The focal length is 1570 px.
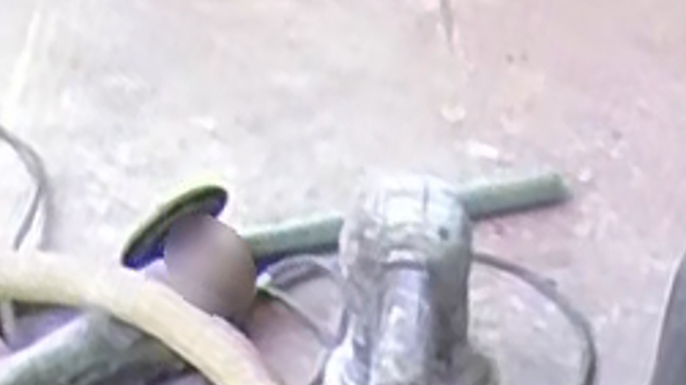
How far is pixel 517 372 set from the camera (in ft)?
3.58

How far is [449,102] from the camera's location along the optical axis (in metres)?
1.39

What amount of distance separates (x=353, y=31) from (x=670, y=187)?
370 millimetres

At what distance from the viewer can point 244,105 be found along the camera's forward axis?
144.0cm

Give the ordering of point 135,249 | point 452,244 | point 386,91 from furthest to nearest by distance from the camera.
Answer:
point 386,91
point 135,249
point 452,244

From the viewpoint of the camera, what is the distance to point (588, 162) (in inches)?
50.59

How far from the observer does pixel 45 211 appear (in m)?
1.28

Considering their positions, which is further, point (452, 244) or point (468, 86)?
point (468, 86)

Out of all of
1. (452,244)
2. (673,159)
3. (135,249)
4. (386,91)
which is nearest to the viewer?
(452,244)

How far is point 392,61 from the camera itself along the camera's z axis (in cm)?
146.8

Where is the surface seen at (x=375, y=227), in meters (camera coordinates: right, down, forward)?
(0.020, 0.021, 0.935)

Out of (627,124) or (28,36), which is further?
(28,36)

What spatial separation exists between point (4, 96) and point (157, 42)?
0.479 ft

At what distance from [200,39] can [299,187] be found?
0.785 feet

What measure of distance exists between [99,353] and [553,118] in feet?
1.51

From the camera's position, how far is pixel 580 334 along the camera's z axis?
3.701 feet

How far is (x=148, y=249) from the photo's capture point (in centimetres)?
113.4

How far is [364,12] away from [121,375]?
1.766ft

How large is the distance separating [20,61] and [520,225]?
521 mm

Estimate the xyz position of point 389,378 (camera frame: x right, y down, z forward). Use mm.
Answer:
(25, 100, 839)

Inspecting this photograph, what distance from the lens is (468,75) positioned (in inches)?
55.85

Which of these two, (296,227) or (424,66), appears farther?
(424,66)

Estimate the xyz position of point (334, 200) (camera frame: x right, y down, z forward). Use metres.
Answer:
(-0.006, 0.007, 1.277)
